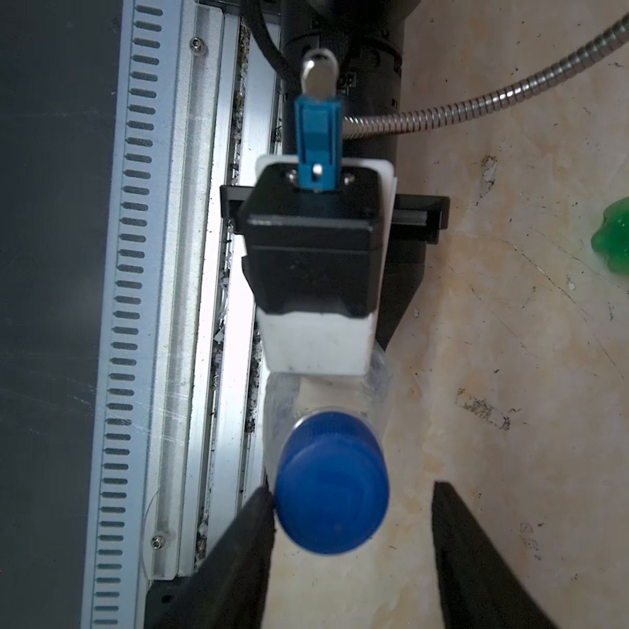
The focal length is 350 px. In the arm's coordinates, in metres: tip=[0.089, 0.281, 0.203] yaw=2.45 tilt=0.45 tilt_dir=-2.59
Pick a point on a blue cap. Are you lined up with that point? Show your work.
Blue cap: pixel (331, 489)
Going straight down, the gripper lands at: (356, 510)
Offset right in the image: about -0.007 m
Offset up in the image: about 0.007 m
Image right, in the arm's axes = (cos(yaw), sin(yaw)) = (cos(2.45), sin(2.45)) = (-0.770, 0.638)
Image up, in the arm's axes = (-sin(yaw), cos(yaw)) = (-0.638, -0.770)
Move = offset right * image right + offset up * image up = -0.007 * (-0.770, 0.638) + 0.007 * (-0.638, -0.770) = (0.001, -0.010) m
Goal = tip + move = (0.089, 0.281) + (0.001, -0.010) = (0.090, 0.271) m
Distance to move = sqrt(0.001^2 + (-0.010)^2) = 0.010 m
Lined up (within 0.02 m)? 0.010 < 0.02, so yes
